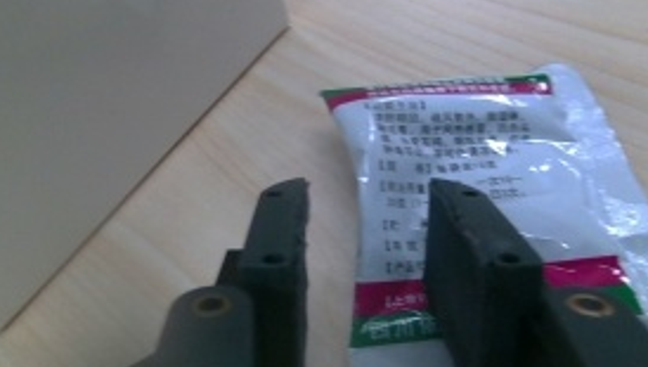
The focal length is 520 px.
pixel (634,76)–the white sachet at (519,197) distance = 2.2 inches
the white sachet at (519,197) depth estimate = 4.6 inches
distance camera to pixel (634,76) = 5.4 inches
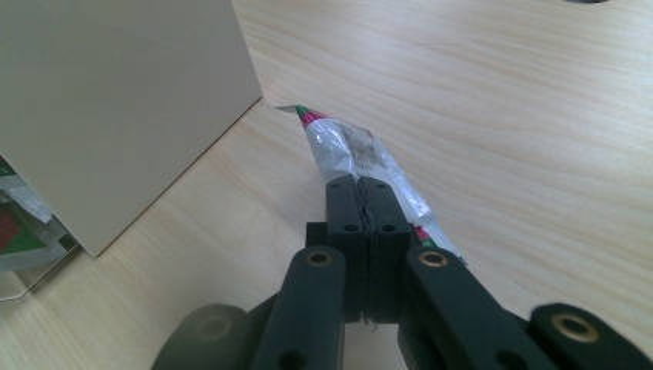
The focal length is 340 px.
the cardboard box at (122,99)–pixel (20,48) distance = 1.4 inches
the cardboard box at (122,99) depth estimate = 5.4 inches
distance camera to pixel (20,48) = 4.1 inches
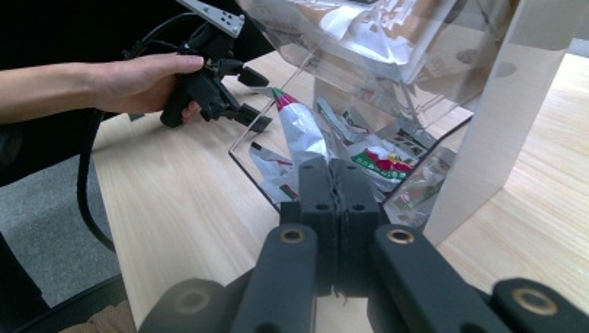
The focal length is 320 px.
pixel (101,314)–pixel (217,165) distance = 7.7 inches
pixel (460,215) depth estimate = 9.7 inches
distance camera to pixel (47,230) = 51.6 inches
